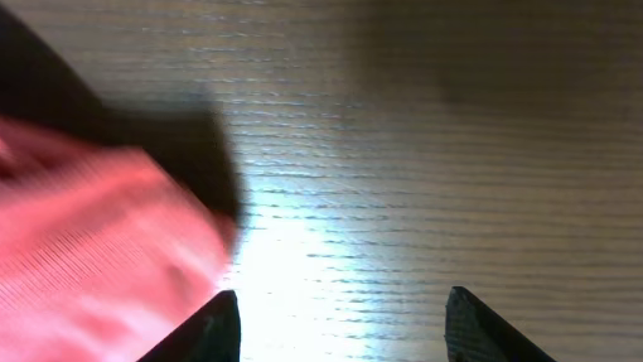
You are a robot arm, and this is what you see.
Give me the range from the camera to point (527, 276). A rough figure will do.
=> 16 cm
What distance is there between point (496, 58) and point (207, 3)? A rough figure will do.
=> 10 cm
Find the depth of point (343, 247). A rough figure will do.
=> 16 cm
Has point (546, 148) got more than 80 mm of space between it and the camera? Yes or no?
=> Yes
